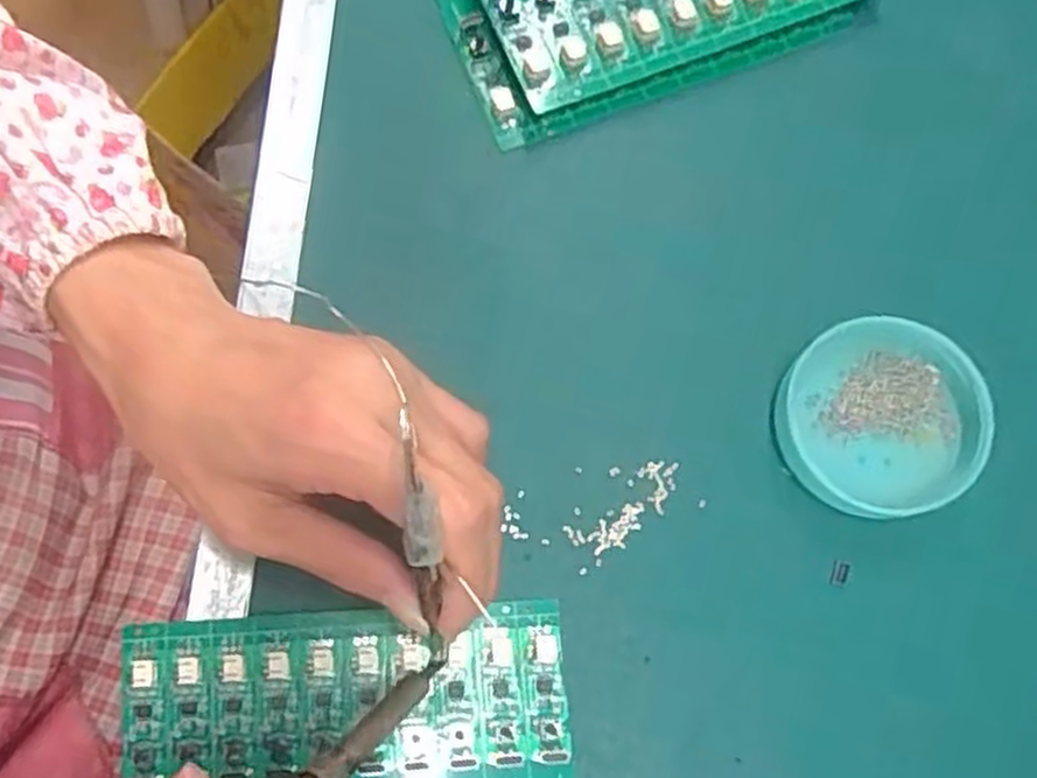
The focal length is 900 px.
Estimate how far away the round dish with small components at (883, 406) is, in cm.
29.5
